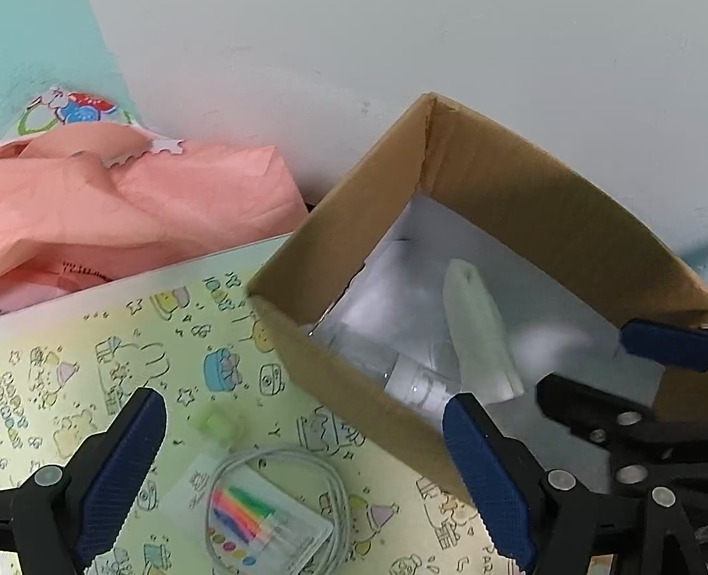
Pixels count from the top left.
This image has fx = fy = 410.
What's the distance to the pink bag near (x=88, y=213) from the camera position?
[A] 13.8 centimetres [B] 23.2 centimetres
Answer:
[B]
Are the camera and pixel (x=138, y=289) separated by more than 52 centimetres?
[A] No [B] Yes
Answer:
[A]
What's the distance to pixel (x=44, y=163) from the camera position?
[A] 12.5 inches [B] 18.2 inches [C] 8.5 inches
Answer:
[C]
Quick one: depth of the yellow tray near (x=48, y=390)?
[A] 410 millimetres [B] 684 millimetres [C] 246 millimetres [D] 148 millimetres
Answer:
[C]
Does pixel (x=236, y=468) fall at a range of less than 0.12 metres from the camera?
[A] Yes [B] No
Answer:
[B]
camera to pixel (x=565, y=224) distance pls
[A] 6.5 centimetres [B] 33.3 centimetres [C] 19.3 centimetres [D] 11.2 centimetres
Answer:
[C]
